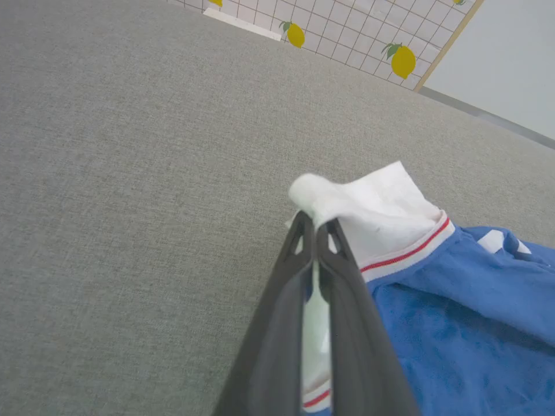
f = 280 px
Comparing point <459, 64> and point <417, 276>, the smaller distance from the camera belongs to point <417, 276>.
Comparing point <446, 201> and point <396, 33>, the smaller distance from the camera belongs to point <446, 201>.
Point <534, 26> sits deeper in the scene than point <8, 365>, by sixty-seven centimetres.
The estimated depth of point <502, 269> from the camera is twenty centimetres.
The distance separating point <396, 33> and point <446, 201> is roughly seventy-one centimetres.
